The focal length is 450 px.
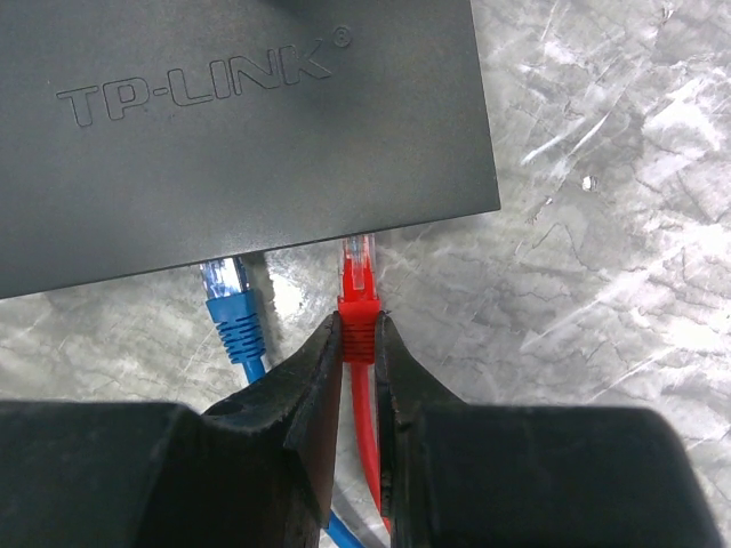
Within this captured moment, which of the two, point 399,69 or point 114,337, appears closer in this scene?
point 399,69

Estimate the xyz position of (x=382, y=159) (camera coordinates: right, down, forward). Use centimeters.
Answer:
(0.2, -3.1, 12.5)

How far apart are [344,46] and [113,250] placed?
0.290 ft

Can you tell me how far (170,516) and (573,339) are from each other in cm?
14.6

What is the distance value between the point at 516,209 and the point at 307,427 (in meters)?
0.105

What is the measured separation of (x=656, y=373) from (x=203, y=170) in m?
0.162

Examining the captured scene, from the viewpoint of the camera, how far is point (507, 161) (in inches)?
5.82

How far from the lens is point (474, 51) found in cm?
12.1

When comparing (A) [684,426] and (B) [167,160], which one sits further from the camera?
(A) [684,426]

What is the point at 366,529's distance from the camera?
16.4cm

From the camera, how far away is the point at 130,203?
129 millimetres

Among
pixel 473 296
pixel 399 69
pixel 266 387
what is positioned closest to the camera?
pixel 266 387

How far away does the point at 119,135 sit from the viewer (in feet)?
0.415

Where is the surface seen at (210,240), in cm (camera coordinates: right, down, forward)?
(-4.7, -0.9, 12.9)

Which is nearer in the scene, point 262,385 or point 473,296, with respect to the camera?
point 262,385

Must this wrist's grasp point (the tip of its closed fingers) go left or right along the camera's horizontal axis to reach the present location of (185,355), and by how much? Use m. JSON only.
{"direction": "left", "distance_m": 0.062}

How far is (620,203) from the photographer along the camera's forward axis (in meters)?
0.148

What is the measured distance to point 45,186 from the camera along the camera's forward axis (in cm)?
12.9

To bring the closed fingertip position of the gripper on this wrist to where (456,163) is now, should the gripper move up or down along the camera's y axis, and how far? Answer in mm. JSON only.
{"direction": "up", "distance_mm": 48}

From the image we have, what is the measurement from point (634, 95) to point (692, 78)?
19mm

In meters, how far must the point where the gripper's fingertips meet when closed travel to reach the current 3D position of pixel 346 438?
0.043

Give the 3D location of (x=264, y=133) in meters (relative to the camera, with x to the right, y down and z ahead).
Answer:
(-0.031, -0.039, 0.125)

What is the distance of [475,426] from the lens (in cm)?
3.3

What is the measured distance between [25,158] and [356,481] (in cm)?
14.8

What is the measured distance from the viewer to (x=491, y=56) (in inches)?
5.68

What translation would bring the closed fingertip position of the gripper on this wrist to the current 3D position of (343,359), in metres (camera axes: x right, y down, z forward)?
(-0.005, 0.010, -0.005)

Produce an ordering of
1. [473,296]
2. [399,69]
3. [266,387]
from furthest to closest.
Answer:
[473,296]
[399,69]
[266,387]
